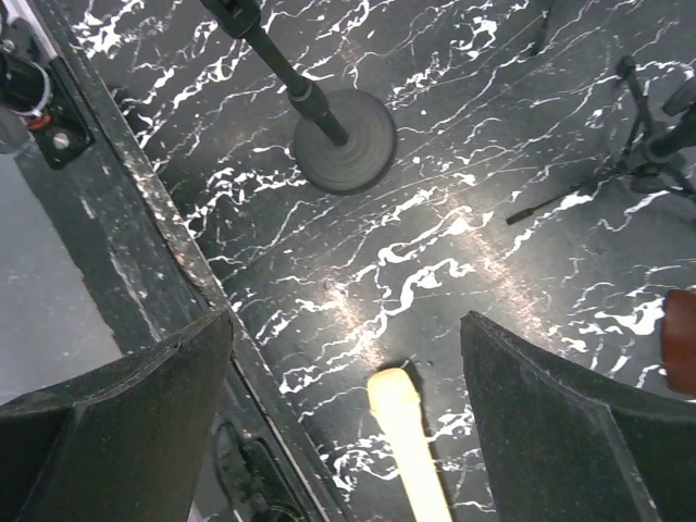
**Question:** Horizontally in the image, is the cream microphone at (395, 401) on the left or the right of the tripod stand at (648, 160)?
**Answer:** left

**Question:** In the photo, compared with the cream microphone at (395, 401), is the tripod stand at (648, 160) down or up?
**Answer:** up

